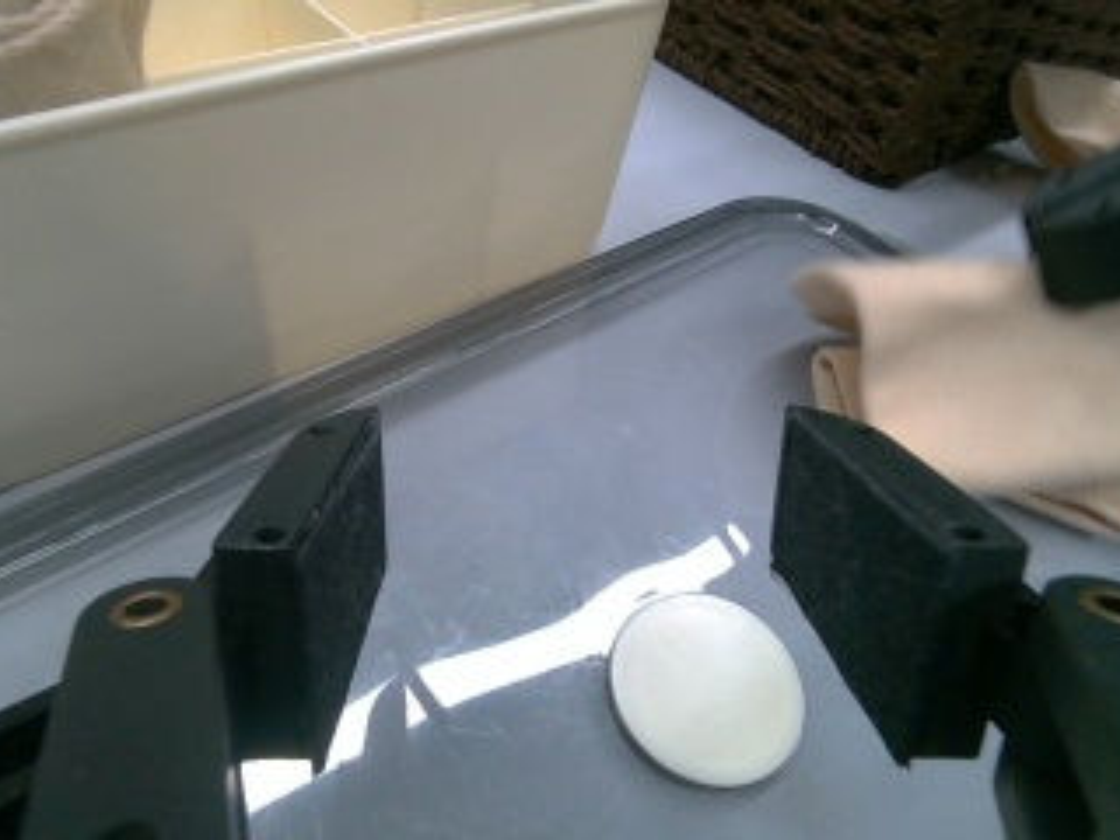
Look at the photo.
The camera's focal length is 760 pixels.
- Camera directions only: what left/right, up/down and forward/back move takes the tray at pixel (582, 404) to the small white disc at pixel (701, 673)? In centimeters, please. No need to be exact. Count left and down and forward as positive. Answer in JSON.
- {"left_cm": -2, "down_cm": 5, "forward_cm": -5}
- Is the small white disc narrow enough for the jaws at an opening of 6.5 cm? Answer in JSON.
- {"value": true}
